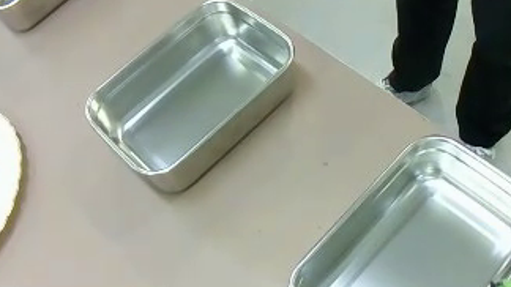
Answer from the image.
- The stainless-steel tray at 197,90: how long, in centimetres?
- close to 19.1 centimetres
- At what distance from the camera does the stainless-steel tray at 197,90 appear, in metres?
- 0.570 metres from the camera.
